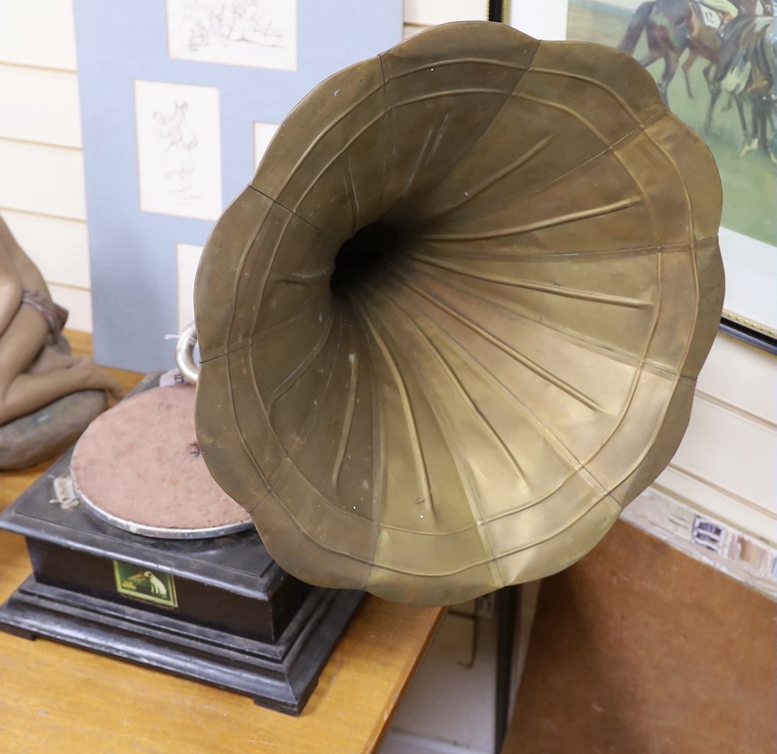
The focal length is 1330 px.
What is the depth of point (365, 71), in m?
1.24
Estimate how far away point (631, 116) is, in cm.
136.9
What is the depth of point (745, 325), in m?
1.67
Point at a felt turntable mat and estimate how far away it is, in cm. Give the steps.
Location: (151, 465)
Edge pixels: (94, 420), (231, 525)
Apparent size = √((231 − 94)² + (525 − 420)²) = 173 px
Physical size ≈ 19.9 cm
Distance from the camera = focal length × physical size ÷ apparent size = 1330 × 19.9 ÷ 173 = 153.0 cm
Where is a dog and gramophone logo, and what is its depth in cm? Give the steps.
Location: (146, 584)
Edge pixels: (113, 571), (177, 598)
Apparent size = √((177 − 113)² + (598 − 571)²) = 69 px
Physical size ≈ 7.9 cm
Distance from the camera = focal length × physical size ÷ apparent size = 1330 × 7.9 ÷ 69 = 152.3 cm
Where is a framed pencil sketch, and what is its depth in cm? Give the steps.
Location: (178, 149)
Edge pixels: (168, 84), (187, 216)
Apparent size = √((187 − 168)² + (216 − 84)²) = 133 px
Physical size ≈ 18.5 cm
Distance from the camera = focal length × physical size ÷ apparent size = 1330 × 18.5 ÷ 133 = 185.0 cm
